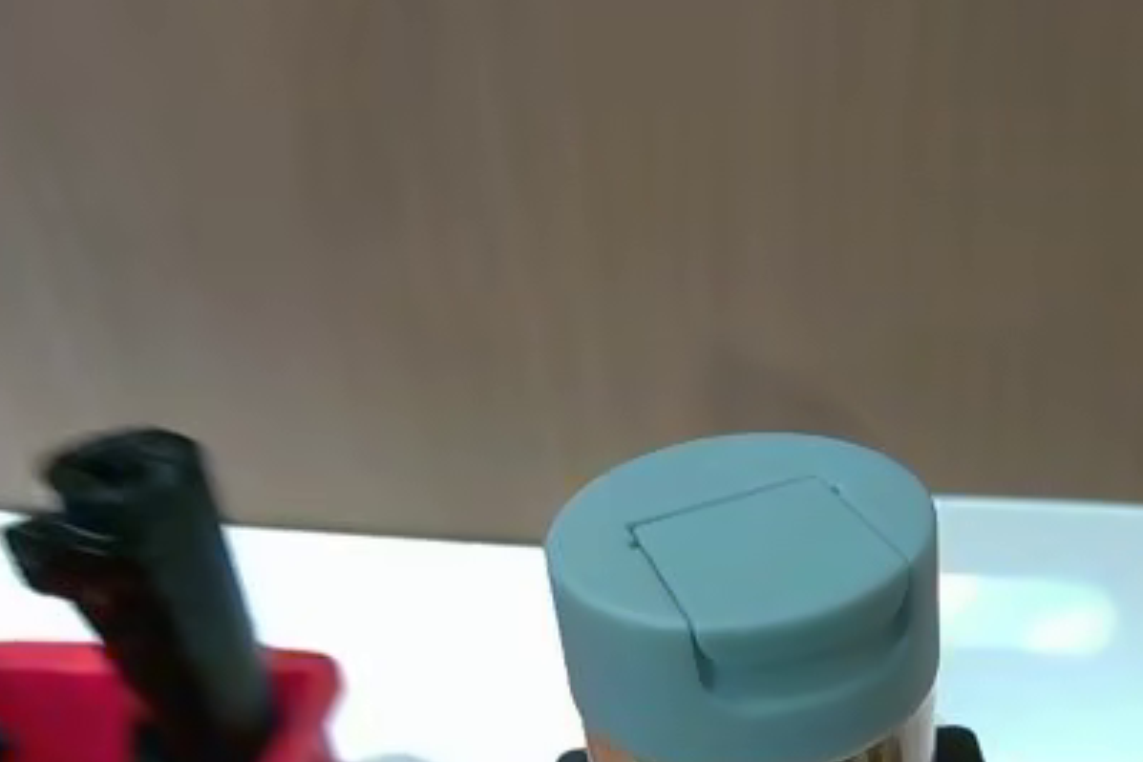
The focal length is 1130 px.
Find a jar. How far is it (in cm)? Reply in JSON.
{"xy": [743, 580], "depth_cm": 11.8}
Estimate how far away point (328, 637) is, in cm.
49.9
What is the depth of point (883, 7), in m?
0.388
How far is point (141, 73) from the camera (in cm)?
44.4
